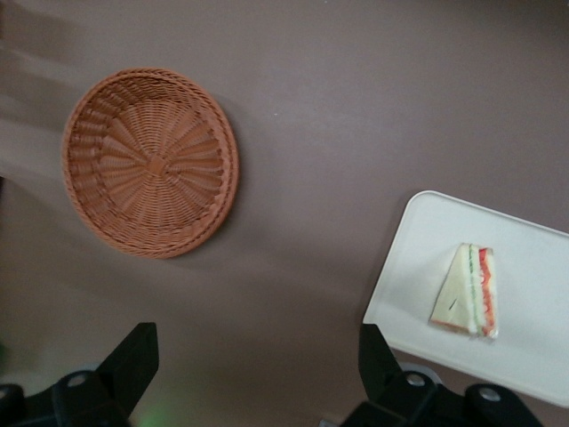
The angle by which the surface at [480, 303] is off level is 48 deg.
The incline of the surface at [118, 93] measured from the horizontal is 57 deg.
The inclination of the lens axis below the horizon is 80 deg.
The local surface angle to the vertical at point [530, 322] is 89 deg.
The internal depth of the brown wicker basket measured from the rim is 4 centimetres.
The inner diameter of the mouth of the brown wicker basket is 27 centimetres.
